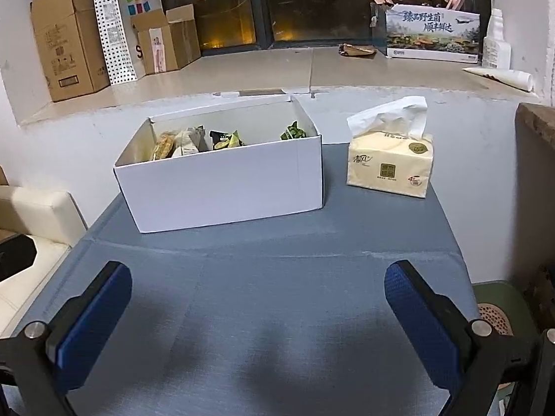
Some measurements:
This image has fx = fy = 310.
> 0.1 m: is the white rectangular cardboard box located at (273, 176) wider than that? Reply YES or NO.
YES
